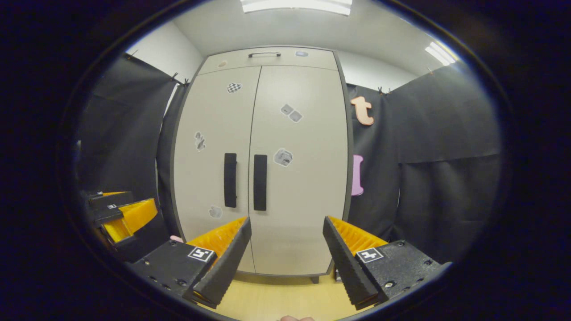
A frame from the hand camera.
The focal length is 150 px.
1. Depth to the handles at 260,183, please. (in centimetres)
Along the camera's viewing axis, the handles at 260,183 is 32.0 centimetres out.
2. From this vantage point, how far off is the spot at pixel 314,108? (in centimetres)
In camera coordinates, the spot at pixel 314,108 has a depth of 35.5 centimetres.
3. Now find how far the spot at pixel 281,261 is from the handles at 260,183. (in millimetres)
As the crow flies, the handles at 260,183 to the spot at pixel 281,261 is 295 millimetres.
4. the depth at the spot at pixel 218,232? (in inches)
In camera coordinates, the spot at pixel 218,232 has a depth of 4.1 inches.
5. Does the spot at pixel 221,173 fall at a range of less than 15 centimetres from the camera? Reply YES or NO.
NO
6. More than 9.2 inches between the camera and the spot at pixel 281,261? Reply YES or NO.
YES
